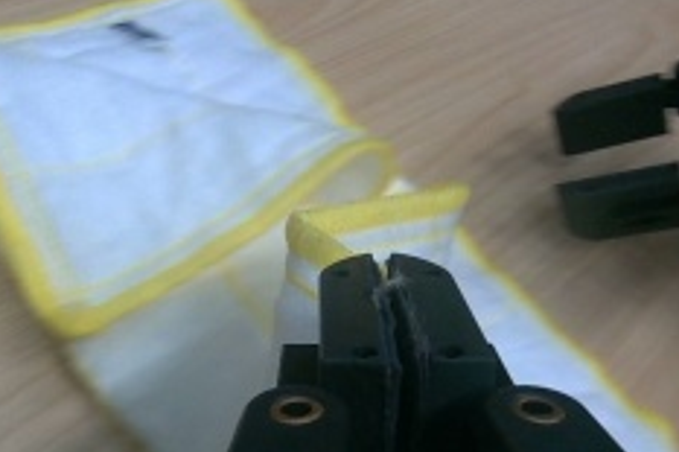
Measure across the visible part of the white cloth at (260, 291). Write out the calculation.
Real size: about 11.2 cm
Edge pixels: (120, 417), (394, 172)
Apparent size = sqrt((394 - 120)^2 + (417 - 172)^2) = 368 px
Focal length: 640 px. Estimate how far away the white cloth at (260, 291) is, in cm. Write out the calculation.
Depth = focal length * real size / apparent size = 640 * 11.2 / 368 = 19.5 cm
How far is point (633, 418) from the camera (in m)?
0.209
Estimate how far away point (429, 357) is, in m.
0.080
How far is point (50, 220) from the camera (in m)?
0.165
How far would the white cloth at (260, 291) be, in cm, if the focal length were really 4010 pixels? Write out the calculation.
Depth = focal length * real size / apparent size = 4010 * 11.2 / 368 = 122.0 cm
